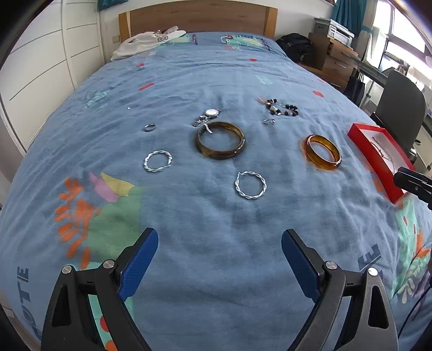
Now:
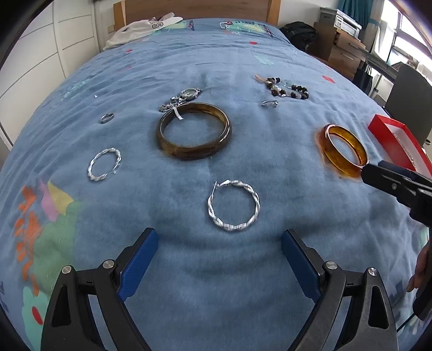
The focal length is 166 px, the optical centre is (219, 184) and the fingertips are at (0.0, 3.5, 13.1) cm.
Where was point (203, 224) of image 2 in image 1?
[234, 195]
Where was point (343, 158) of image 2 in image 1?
[320, 158]
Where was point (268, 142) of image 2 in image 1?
[269, 149]
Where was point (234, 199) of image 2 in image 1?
[250, 181]
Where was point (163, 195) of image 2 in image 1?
[207, 179]
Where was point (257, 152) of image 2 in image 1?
[262, 155]
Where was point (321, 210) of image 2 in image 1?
[303, 188]
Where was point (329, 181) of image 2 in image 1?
[309, 172]
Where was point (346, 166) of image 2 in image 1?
[322, 163]
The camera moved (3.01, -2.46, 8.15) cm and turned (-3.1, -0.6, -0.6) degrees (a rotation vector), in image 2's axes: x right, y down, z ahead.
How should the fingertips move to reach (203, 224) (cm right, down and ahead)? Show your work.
Same point in image 1: (234, 195)
Lens distortion: small
Corrected for the turn = (234, 195) rotated by (3.1, 0.6, 0.6) degrees = (236, 186)
Disparity in y = 186 - 224 = -38 px
Pixels from centre = 186 - 184 = 2 px
Depth = (focal length × move down - pixels from centre × move ahead) / disparity = (166 × (-2.46) - 2 × 8.15) / (-38) = (-408.36 - 16.3) / (-38) = -424.66 / (-38) = 11.2 cm
Right of the camera = (x - centre x) × depth / focal length = (203 - 219) × 11.2 / 166 = -1.1 cm
Down from the camera = (y - centre y) × depth / focal length = (224 - 184) × 11.2 / 166 = 2.7 cm
From the fingertips = (right, down, depth) - fingertips = (-1.1, 2.7, 11.2) - (0.0, 3.5, 13.1) = (-1.1, -0.8, -1.9) cm
Would the fingertips close on that exact spot? maybe
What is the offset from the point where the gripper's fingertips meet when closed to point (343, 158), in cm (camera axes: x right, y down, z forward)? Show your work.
Same point in image 1: (320, 158)
Lens distortion: too large to triangulate
Estimated depth ≈ 13.2 cm
Right of the camera ≈ 12.6 cm
Down from the camera ≈ -2.6 cm
From the fingertips = (right, down, depth) - fingertips = (12.6, -2.6, 13.2) - (0.0, 3.5, 13.1) = (12.6, -6.1, 0.1) cm
Would the fingertips close on that exact spot? no
